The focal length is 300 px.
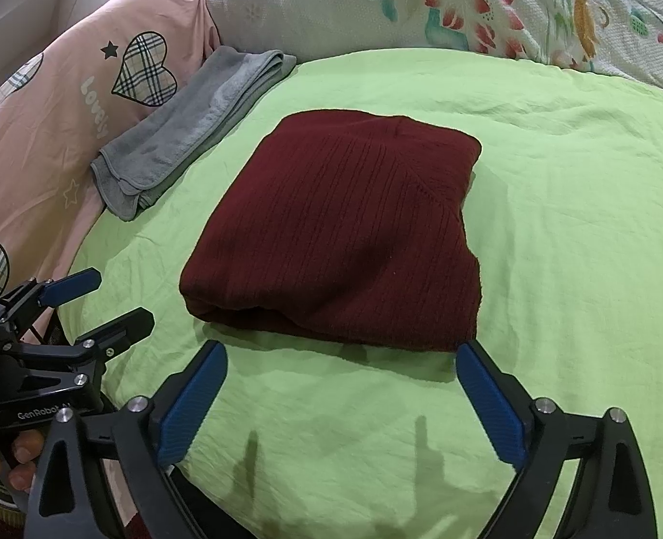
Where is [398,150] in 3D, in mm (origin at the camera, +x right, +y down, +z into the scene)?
(55, -97, 226)

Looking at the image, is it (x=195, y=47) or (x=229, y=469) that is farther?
(x=195, y=47)

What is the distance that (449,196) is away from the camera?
0.187 m

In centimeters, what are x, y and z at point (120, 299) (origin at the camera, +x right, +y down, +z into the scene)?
(-27.7, 4.1, 31.8)

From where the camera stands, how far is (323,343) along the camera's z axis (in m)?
0.210

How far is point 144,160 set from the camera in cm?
45.3

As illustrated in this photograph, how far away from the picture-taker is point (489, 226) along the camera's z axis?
0.754 feet

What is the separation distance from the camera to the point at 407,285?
0.558 feet

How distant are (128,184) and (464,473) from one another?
1.916ft

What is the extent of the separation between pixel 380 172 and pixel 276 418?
191 mm

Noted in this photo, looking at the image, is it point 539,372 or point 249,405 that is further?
point 249,405

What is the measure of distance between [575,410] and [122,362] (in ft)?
1.318

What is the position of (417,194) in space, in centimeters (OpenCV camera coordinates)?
(5.8, -5.1, 19.3)

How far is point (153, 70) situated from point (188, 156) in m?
0.301

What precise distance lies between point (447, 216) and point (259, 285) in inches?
5.06

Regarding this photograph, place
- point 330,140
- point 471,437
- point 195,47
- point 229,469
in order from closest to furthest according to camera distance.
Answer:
point 471,437
point 229,469
point 330,140
point 195,47

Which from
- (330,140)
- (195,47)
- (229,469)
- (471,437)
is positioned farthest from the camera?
(195,47)

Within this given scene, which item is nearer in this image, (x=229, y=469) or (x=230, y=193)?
(x=229, y=469)

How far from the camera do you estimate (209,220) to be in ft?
0.778

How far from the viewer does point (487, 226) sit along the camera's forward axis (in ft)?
0.757

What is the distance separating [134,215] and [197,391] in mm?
469

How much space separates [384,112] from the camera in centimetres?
37.2

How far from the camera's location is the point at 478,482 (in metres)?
0.124
